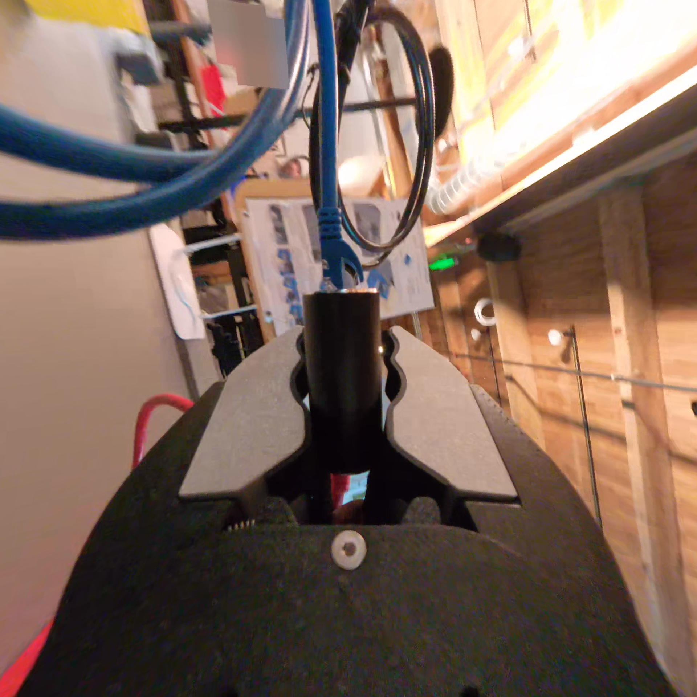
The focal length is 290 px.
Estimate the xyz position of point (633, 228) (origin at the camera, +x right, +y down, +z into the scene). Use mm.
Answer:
(1997, -841, 2050)

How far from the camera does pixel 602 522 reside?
116.41 inches

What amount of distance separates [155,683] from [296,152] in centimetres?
469.8

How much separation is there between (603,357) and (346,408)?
3357mm

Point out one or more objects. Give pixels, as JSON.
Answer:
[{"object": "red cord", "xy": [142, 420]}, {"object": "thin black cable coil", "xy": [422, 151]}]

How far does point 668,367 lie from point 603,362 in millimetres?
462

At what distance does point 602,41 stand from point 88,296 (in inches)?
92.38

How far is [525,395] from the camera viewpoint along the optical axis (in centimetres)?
339.4

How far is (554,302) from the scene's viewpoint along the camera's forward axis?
2.923 m

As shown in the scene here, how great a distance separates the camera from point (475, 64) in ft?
9.932

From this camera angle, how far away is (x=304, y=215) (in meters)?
0.611

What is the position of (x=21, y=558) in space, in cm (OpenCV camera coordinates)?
(-21.1, 13.6, 18.9)

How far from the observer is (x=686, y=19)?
3.896 ft

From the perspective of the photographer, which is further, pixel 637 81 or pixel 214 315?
pixel 637 81

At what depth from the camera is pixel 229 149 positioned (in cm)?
7.4

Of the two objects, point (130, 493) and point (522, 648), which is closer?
point (522, 648)

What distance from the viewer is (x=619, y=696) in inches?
1.43
